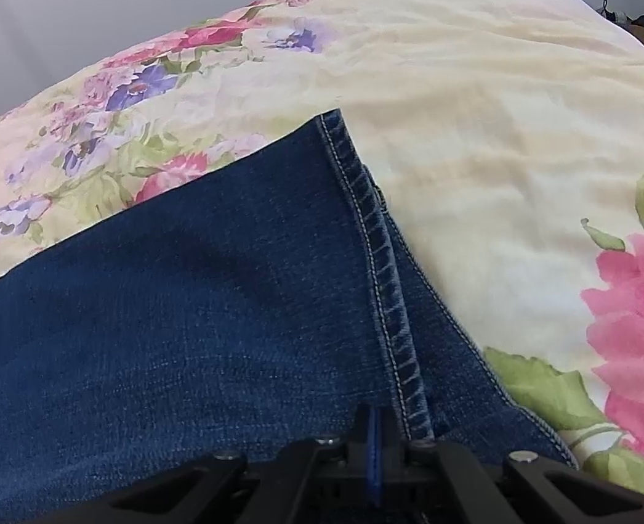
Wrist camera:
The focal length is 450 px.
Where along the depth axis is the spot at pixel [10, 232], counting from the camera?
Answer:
32.8 cm.
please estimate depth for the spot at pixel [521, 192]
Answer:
21.9 cm.
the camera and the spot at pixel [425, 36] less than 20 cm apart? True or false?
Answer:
False.
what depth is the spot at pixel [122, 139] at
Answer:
37.0 cm.
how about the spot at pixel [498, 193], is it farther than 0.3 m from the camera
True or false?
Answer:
False.
